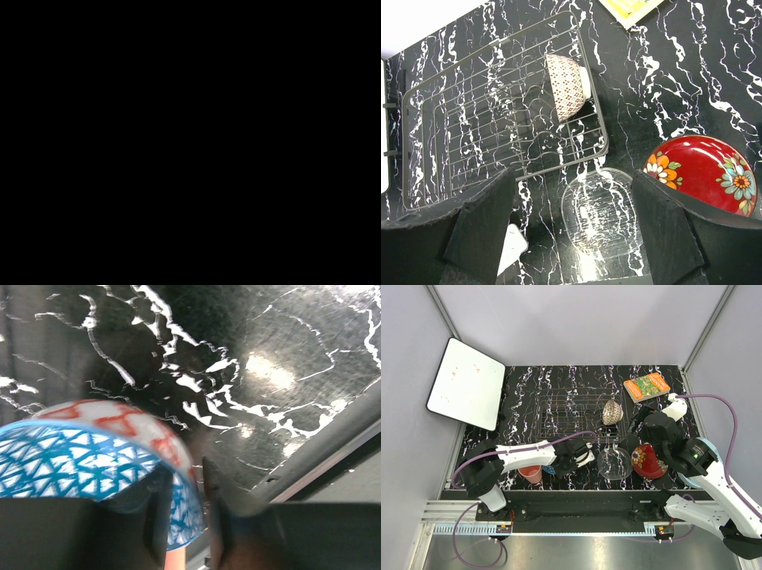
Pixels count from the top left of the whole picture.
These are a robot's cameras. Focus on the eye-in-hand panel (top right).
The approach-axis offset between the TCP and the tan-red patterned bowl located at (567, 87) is 21cm.
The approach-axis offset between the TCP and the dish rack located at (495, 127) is 29cm.
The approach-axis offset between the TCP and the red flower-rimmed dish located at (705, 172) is 12cm.
